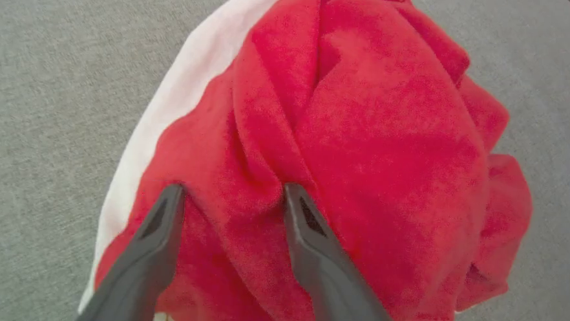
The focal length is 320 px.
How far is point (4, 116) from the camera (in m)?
0.14
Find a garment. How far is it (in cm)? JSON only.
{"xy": [318, 96], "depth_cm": 10.7}
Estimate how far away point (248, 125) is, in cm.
10.9
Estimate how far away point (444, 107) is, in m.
0.10
